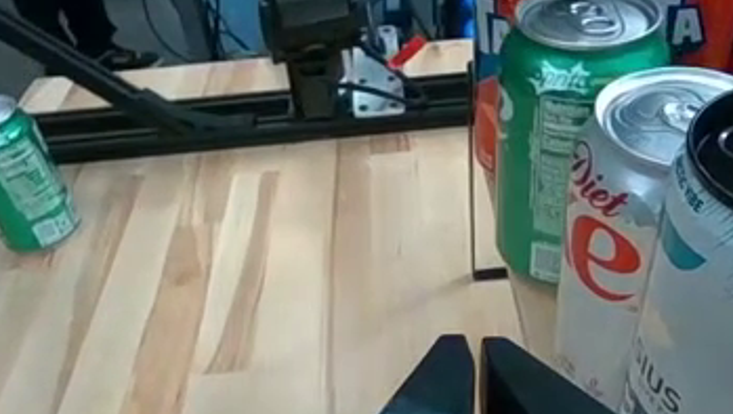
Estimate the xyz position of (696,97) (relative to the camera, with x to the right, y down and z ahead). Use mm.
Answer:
(100, -33, 201)

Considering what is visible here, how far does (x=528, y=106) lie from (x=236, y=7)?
1.912m

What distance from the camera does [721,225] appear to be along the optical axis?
0.116 metres

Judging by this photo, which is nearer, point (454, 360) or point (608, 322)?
point (454, 360)

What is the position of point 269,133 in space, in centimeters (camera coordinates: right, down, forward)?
(-9.5, -7.2, 69.7)

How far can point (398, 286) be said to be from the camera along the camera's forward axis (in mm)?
527

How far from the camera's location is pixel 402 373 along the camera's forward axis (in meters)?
0.463

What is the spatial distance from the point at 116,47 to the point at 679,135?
104.77 inches

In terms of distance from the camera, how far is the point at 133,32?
8.462 ft

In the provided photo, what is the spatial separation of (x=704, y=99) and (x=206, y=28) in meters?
1.791

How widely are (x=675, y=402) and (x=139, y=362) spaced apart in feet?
1.409

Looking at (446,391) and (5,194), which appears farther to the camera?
(5,194)

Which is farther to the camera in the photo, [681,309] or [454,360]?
[681,309]

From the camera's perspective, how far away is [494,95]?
0.341 metres

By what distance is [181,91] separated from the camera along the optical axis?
80.0 centimetres

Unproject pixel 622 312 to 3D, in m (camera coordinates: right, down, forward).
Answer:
(0.081, 0.033, 0.207)

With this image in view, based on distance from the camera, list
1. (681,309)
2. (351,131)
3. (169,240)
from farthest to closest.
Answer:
(351,131) → (169,240) → (681,309)

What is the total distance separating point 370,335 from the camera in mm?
492

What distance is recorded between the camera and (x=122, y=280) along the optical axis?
57.0 centimetres

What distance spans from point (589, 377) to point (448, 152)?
0.442 meters

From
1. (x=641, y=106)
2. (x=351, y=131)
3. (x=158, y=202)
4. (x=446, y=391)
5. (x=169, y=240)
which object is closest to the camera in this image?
(x=446, y=391)

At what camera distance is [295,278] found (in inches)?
21.61

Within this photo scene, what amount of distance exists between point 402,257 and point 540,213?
0.947ft
